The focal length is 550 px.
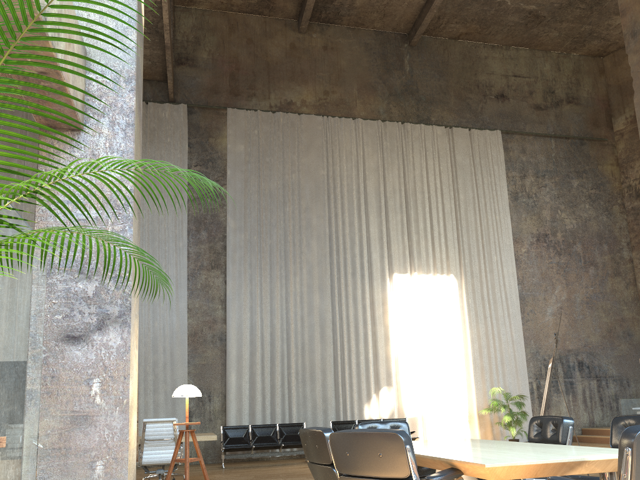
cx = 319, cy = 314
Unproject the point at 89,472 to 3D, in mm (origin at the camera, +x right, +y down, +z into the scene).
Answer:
(-1673, 1144, 3979)

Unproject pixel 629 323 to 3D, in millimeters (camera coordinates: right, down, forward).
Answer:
(8734, 259, 15522)

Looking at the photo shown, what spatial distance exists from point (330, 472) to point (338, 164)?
1144cm

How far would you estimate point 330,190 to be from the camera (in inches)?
551

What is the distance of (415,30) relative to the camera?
15135mm

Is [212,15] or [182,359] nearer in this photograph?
[182,359]

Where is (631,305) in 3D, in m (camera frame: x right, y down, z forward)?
(8.88, -0.26, 15.65)

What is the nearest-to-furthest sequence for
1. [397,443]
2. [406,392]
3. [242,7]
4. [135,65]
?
[397,443] < [135,65] < [406,392] < [242,7]

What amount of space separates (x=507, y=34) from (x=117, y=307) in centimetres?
1579

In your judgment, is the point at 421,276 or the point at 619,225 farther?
the point at 619,225

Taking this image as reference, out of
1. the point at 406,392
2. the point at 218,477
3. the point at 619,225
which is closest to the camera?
the point at 218,477

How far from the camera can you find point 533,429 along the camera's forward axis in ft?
16.5

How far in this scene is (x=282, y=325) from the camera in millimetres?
13155

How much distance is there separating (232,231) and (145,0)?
16.6ft

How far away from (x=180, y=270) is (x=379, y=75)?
7.81 metres

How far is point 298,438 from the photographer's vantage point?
11.9m

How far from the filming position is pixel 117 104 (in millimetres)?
4534

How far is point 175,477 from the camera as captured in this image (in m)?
9.74

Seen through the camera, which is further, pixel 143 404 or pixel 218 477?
pixel 143 404

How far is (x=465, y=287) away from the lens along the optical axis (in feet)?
47.4

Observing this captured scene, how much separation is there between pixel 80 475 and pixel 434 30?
15.7 metres

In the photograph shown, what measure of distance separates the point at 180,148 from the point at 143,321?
4.35 meters

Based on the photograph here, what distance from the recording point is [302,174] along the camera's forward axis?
14.0 meters
